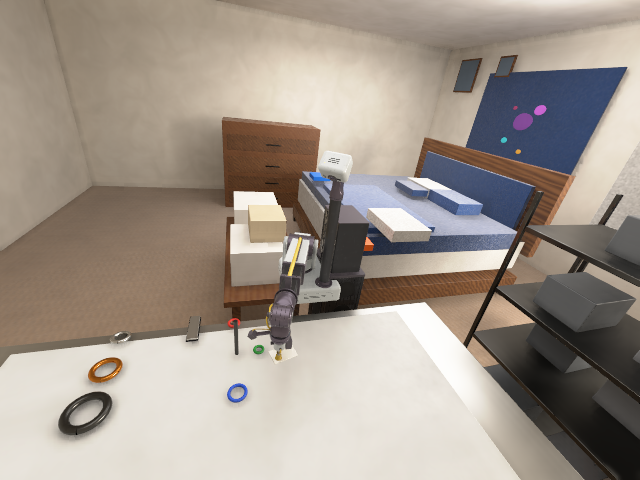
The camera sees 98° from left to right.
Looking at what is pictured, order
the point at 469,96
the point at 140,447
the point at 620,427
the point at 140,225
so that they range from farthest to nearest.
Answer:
the point at 469,96 > the point at 140,225 > the point at 620,427 > the point at 140,447

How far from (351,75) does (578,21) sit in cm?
299.8

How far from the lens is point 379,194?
3.225 m

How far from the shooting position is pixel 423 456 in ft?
2.938

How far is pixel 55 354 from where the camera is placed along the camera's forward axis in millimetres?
1063

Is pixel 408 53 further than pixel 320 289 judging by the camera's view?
Yes

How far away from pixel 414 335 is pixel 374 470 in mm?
647

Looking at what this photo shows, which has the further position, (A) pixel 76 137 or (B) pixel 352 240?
(A) pixel 76 137

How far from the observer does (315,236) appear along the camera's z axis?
331.6 centimetres

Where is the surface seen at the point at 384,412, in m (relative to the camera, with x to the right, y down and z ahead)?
(0.234, 0.625, 1.009)

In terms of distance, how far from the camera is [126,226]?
11.673ft

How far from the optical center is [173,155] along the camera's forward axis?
4772 millimetres

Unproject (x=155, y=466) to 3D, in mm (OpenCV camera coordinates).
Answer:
(-468, 645, 793)

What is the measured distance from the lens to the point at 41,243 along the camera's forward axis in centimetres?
301.1

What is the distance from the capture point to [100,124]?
4.305 meters

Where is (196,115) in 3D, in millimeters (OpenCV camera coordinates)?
(-2034, -2051, 4590)

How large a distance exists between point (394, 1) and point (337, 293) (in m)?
3.535

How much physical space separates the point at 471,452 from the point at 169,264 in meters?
2.938

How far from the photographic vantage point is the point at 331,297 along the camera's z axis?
1426 mm

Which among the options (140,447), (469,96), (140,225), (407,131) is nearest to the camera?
(140,447)

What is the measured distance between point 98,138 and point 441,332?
17.928ft

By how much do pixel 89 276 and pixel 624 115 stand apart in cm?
561.8

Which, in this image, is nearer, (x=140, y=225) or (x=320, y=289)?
(x=320, y=289)
